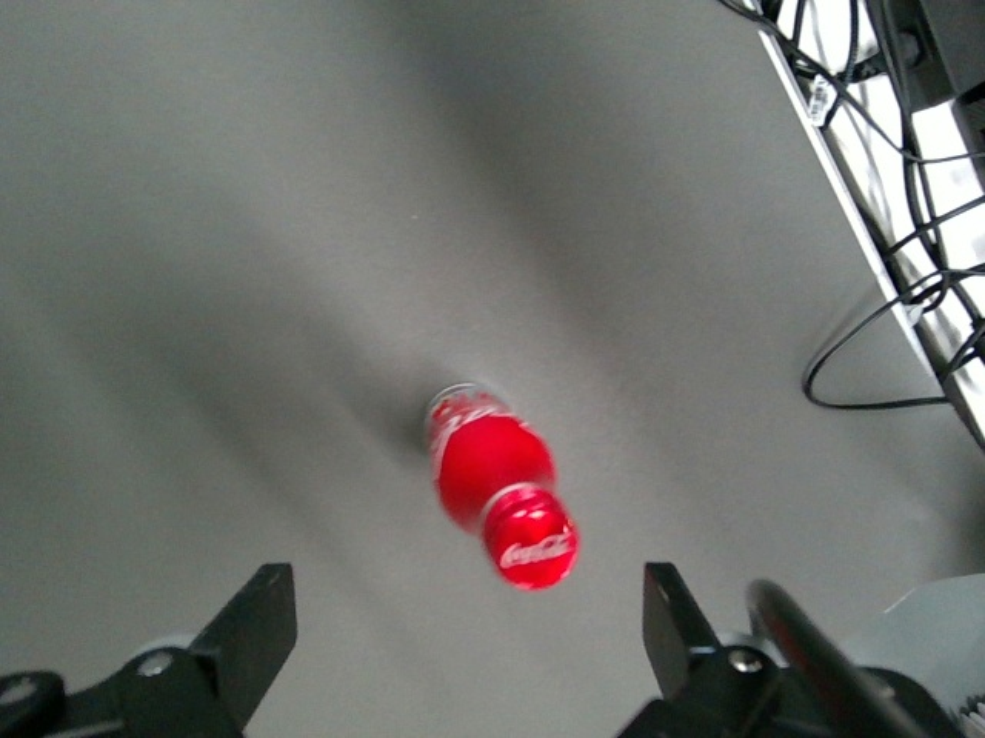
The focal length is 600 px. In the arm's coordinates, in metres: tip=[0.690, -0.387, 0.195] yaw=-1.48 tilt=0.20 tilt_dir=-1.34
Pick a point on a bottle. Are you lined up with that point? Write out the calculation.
Bottle: at (494, 472)
Where the gripper would land: (437, 489)
Gap right in the picture ≈ 0.018 m
Gap up in the picture ≈ 0.011 m
Picture right, in the arm's axes = (cos(yaw), sin(yaw)) = (cos(-1.48), sin(-1.48)) = (0.091, -0.996)
Picture up, in the arm's axes = (-sin(yaw), cos(yaw)) = (0.996, 0.091)
Move = gap right · picture right + gap up · picture up = 0.018 · (0.091, -0.996) + 0.011 · (0.996, 0.091) = (0.013, -0.017) m
Target = tip + move = (0.690, -0.387) + (0.013, -0.017) = (0.703, -0.404) m
Length of the move = √(0.013² + (-0.017)²) = 0.021 m
Lined up (within 0.02 m)? 0.021 ≥ 0.02, so no
